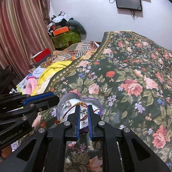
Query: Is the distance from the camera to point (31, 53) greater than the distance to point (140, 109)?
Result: yes
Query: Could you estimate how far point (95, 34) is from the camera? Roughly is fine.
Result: It's 136 centimeters away.
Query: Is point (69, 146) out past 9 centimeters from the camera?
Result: yes
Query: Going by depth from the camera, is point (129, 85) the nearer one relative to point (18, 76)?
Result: yes
